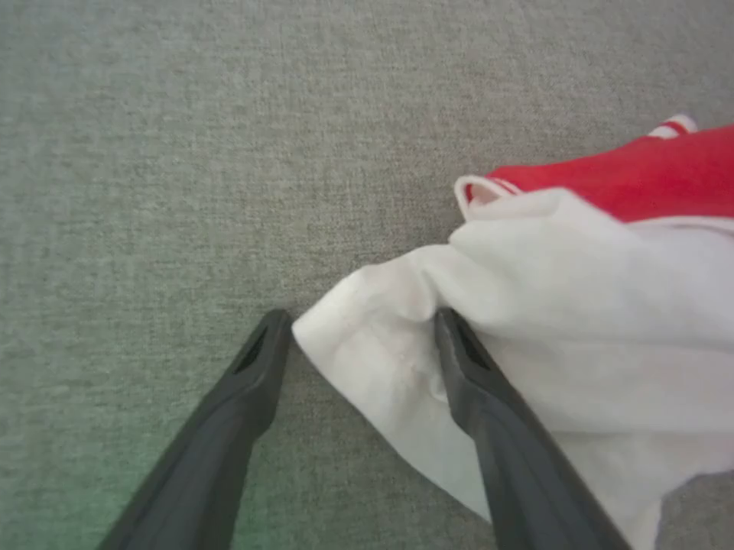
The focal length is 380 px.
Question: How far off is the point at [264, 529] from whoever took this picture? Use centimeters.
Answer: About 8.4cm.

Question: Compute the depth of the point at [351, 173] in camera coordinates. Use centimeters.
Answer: About 10.9cm.

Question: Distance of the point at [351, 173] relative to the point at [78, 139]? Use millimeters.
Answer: About 75mm.

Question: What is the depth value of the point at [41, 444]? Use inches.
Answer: About 3.2in.

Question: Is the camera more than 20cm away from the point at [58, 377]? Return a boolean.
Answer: False

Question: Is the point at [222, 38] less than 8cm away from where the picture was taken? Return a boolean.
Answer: False

